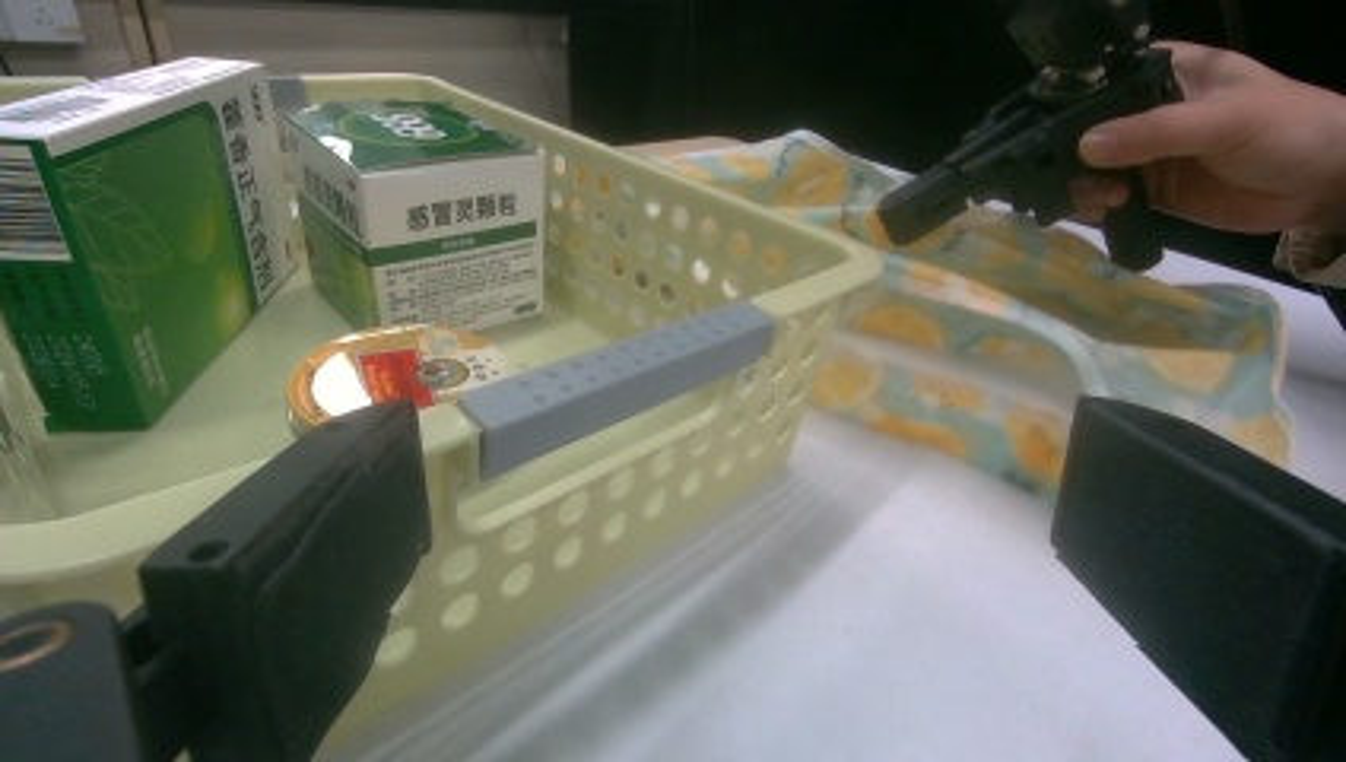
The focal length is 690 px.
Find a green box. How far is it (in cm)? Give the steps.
Position in the image: (147, 258)
Endpoints: (119, 78), (167, 408)
Apparent size = √((167 - 119)² + (408 - 78)²) = 333 px
Physical size ≈ 11.0 cm
Distance = focal length · physical size / apparent size = 690 · 11.0 / 333 = 22.8 cm
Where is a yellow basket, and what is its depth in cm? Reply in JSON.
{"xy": [665, 249], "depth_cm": 26.9}
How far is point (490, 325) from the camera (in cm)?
30.4
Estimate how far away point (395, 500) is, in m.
0.08
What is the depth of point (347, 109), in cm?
29.2
